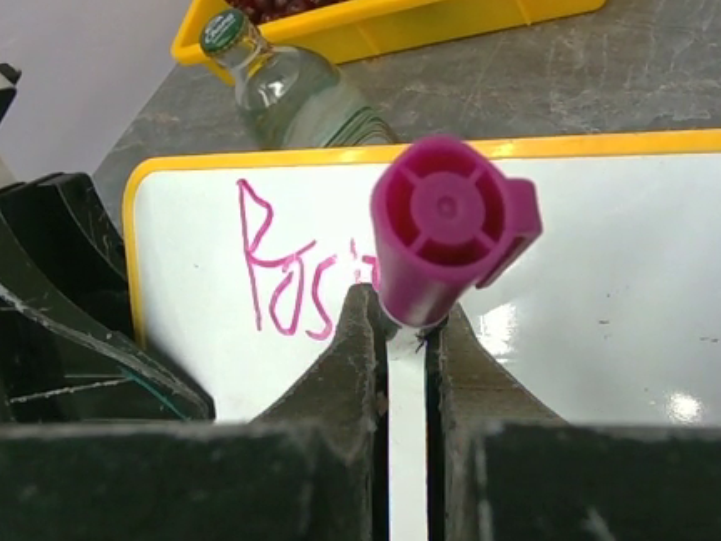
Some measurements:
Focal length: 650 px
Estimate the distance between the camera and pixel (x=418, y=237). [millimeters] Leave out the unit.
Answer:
57
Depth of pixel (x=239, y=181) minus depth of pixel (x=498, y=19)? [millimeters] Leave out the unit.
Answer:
-189
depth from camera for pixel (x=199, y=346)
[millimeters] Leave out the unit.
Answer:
276
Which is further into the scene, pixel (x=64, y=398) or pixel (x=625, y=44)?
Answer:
pixel (x=625, y=44)
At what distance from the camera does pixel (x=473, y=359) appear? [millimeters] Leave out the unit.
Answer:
99
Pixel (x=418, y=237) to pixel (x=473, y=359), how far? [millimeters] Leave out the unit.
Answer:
47
